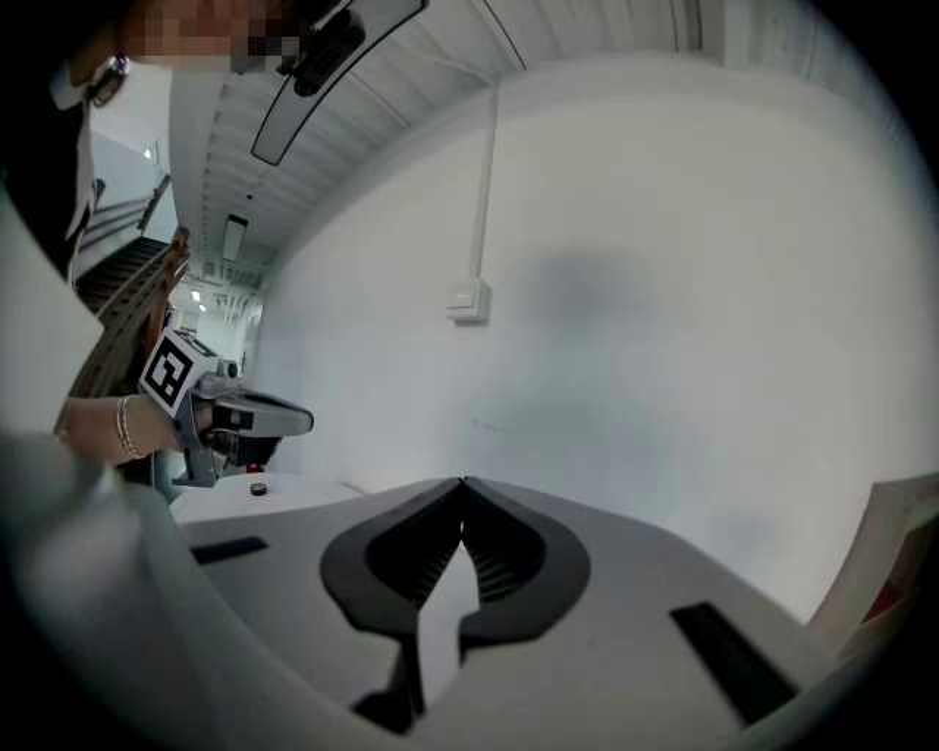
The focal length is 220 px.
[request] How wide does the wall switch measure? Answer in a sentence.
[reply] The estimated width of the wall switch is 9.1 cm.
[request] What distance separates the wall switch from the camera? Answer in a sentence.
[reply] Along the camera's viewing axis, the wall switch is 45.8 cm out.
